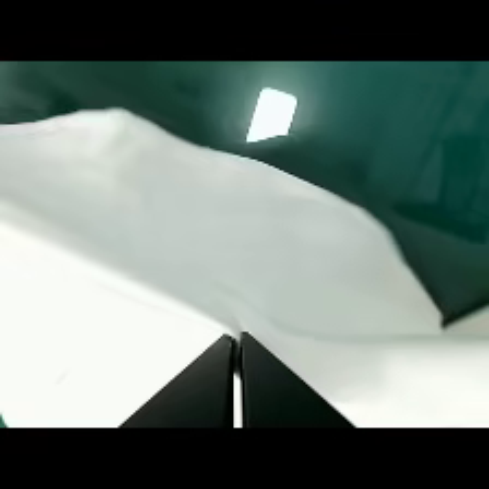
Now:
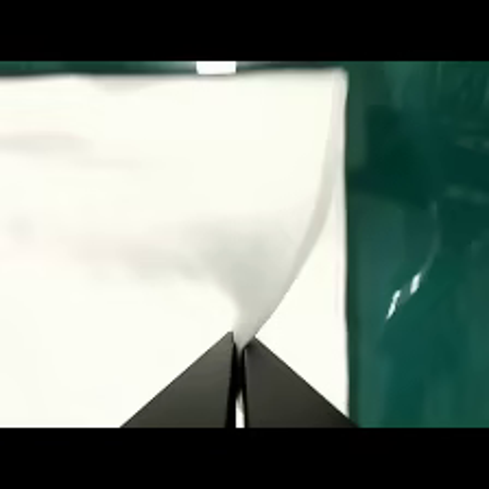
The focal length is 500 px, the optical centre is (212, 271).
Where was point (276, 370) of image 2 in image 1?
on the gripper
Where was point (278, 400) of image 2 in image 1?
on the gripper
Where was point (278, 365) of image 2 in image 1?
on the gripper
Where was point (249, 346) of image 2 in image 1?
on the gripper
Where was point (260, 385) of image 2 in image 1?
on the gripper
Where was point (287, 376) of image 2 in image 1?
on the gripper
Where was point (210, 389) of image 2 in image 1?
on the gripper
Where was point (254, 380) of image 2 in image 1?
on the gripper
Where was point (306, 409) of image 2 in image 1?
on the gripper
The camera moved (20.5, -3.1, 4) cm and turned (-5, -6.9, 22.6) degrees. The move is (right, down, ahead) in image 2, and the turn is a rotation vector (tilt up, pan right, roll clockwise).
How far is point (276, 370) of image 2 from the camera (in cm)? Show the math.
Match in image 1: it moves with the camera, so can't triangulate
Depth ~ 13.3 cm
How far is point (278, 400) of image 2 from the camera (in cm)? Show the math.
Match in image 1: it moves with the camera, so can't triangulate
Depth ~ 11.4 cm
